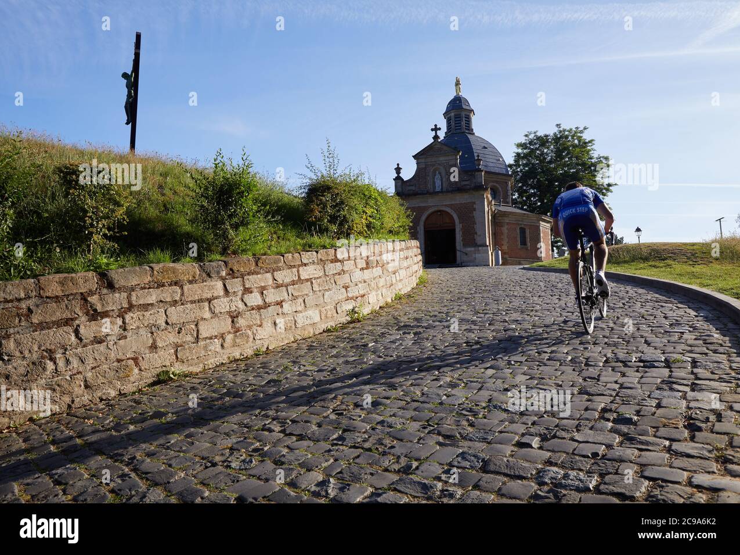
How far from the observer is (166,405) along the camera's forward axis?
15.6 feet

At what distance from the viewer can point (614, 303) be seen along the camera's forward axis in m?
9.26

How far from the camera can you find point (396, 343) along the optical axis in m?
6.87

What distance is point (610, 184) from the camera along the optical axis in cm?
4879

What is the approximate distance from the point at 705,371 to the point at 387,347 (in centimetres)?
359

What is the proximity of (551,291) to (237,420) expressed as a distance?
9448mm

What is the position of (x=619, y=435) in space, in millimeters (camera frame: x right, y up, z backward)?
(1675, -1061, -3261)

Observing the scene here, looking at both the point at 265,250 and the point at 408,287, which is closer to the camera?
the point at 265,250

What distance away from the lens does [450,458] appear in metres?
3.11

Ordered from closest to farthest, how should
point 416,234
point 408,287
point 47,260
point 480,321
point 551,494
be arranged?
1. point 551,494
2. point 47,260
3. point 480,321
4. point 408,287
5. point 416,234

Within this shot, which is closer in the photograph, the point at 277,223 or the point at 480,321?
the point at 480,321

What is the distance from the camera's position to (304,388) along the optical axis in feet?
16.3

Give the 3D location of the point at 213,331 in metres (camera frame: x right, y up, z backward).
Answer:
(-2.05, -0.71, -6.37)

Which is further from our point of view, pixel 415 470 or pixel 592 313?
pixel 592 313

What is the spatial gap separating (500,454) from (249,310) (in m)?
4.60

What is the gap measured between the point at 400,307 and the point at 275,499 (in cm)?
785

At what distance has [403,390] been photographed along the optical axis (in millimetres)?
4669

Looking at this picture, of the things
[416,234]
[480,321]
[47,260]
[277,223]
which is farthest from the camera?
[416,234]

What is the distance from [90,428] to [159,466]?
144 cm

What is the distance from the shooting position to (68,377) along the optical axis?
489cm

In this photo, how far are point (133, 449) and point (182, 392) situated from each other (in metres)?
1.56

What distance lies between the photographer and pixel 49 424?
448 cm

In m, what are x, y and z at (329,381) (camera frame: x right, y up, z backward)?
(-0.43, -1.11, -5.19)
